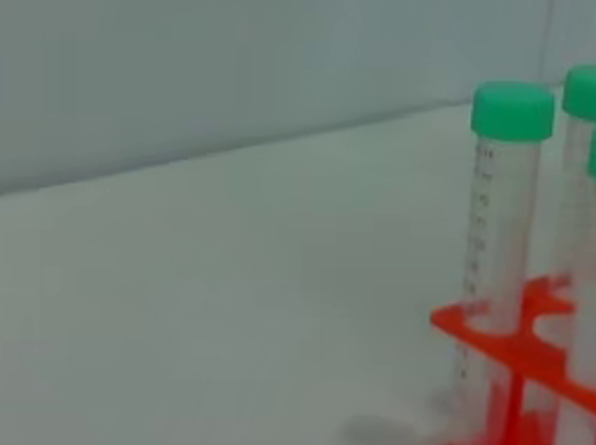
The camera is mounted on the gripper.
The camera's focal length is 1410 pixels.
camera distance: the point at <179, 332> less than the point at <265, 77>? Return a boolean. -> true
Estimate the distance from the camera to the point at <332, 399>. -> 17.4 inches
What's the distance to the point at <124, 214> from the camera position? -> 22.2 inches
How far does the point at <93, 1> lie from the point of view of this shot? -> 22.3 inches
